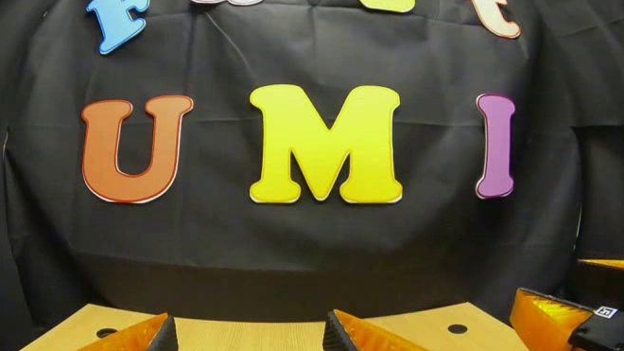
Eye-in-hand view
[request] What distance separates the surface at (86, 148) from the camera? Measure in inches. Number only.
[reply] 23.0
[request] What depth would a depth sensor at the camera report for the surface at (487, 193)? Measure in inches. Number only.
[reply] 26.6
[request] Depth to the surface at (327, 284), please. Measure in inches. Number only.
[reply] 25.5
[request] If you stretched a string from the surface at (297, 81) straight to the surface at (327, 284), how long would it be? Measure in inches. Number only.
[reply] 20.9
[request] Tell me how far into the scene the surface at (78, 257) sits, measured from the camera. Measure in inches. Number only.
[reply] 21.7
